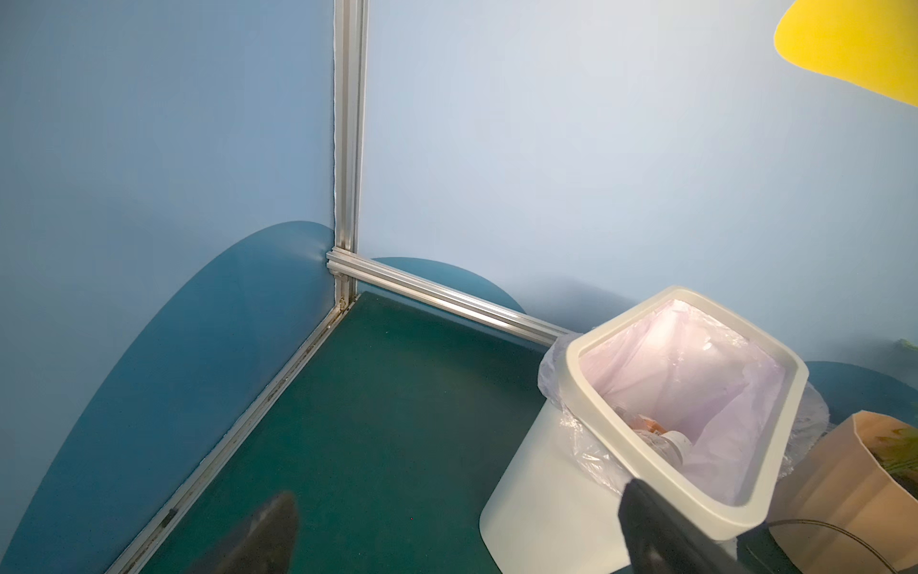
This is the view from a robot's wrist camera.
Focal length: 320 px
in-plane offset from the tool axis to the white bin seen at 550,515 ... 85 millimetres right, 181 millimetres down
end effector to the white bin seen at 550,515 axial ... 109 millimetres
